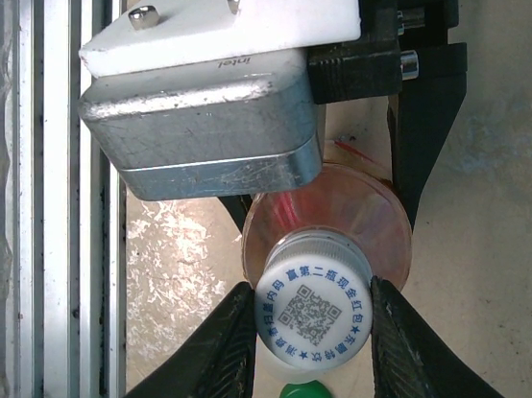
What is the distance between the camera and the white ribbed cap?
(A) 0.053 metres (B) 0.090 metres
B
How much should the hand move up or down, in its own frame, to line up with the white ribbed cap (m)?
up 0.006 metres
